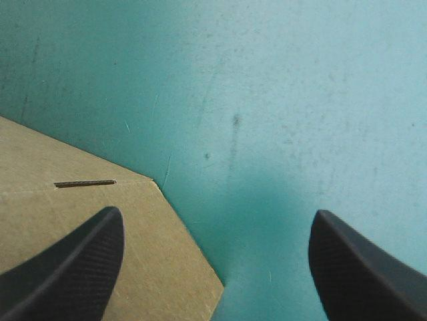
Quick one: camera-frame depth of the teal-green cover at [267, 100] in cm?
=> 27.0 cm
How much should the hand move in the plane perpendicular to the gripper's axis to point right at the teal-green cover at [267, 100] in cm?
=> 4.3 cm right, then 1.2 cm up
